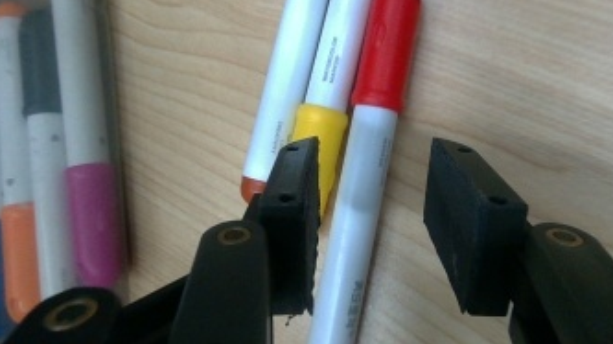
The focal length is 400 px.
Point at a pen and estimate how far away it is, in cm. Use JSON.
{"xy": [387, 50], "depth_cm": 12.7}
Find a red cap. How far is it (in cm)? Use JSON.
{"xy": [396, 8], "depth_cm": 12.7}
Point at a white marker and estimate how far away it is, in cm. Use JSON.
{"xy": [41, 76], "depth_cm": 16.2}
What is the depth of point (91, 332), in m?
0.053
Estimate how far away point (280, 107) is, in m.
0.136
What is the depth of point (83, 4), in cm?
16.5
